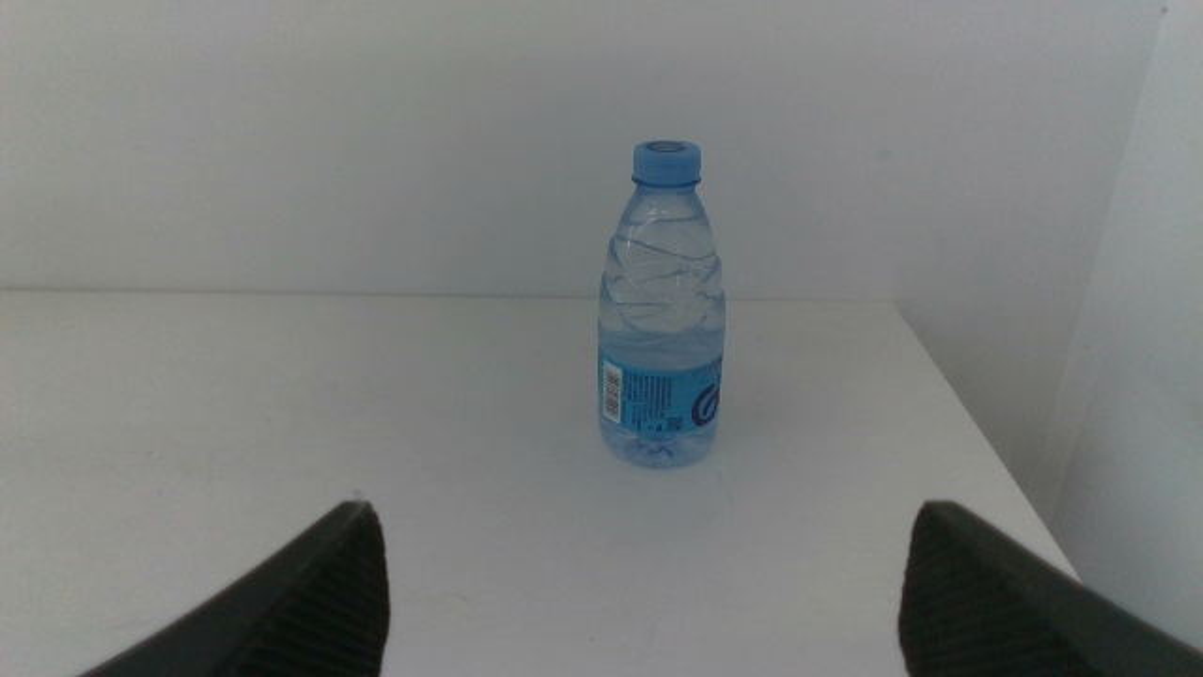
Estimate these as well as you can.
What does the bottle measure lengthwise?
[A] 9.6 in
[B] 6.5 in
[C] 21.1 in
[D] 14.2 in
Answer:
B
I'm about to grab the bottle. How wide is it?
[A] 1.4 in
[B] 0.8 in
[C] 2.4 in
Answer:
C
